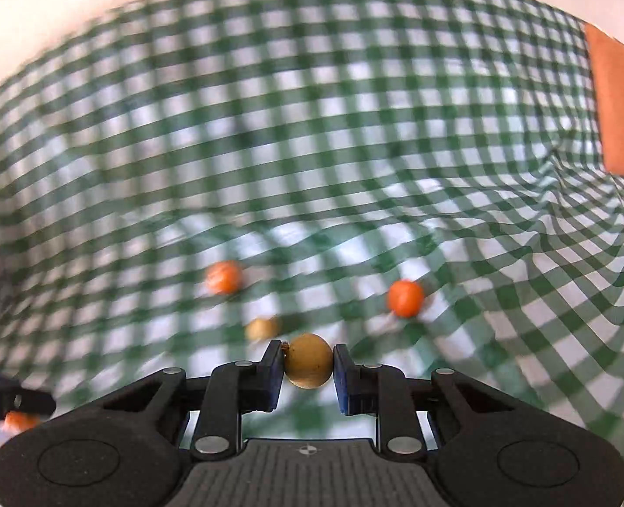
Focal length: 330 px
The distance between the camera and the small bright orange fruit at (405, 298) comes out to 309mm.
Relative to the camera, the small tan round fruit at (309, 361) sits at a depth of 122mm.
The distance between the camera and the spot at (521, 302) comes out to 291mm.
Of the spot at (483, 137) and the spot at (81, 171), the lower depth value goes to the spot at (81, 171).
The front-to-back separation from the spot at (583, 338) back to the spot at (213, 214) is 214mm.
The range from the camera to the spot at (117, 244) is 458mm.
The distance from the small tan round fruit at (309, 361) to the small bright orange fruit at (405, 298) is 209mm.
